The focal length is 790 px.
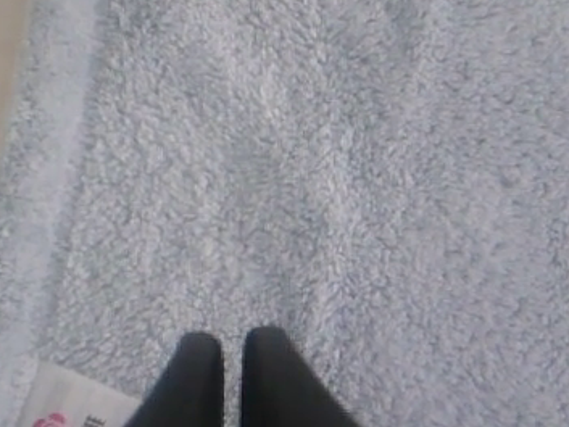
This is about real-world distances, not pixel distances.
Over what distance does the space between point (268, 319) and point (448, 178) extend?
6.1 cm

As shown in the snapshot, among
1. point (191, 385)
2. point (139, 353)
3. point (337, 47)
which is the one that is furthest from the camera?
point (337, 47)

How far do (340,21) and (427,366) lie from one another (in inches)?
3.72

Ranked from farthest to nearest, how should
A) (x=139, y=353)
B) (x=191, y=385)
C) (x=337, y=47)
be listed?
(x=337, y=47), (x=139, y=353), (x=191, y=385)

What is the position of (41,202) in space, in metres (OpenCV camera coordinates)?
(-0.060, -0.003, 0.194)

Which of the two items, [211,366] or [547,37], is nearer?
[211,366]

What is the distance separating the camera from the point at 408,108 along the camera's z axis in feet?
0.71

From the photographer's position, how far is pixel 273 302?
0.20 m

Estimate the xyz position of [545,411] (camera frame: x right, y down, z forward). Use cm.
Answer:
(6.4, 4.9, 20.2)

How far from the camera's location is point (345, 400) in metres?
0.19

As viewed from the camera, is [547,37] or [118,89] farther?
[547,37]

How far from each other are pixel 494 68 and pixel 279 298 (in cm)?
8.8

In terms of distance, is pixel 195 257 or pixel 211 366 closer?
pixel 211 366

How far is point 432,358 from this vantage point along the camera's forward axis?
0.20 m

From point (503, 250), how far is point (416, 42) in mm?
61

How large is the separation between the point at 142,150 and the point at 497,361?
10.4 centimetres

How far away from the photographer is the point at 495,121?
0.22 meters

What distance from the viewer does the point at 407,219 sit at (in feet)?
0.68

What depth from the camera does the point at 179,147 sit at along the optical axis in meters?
0.20

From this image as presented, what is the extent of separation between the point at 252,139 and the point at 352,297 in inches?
1.89

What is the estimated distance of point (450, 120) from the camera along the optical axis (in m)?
0.22

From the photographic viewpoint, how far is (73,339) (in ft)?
0.61

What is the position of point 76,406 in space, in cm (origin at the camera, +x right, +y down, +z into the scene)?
(-4.9, 4.5, 18.3)
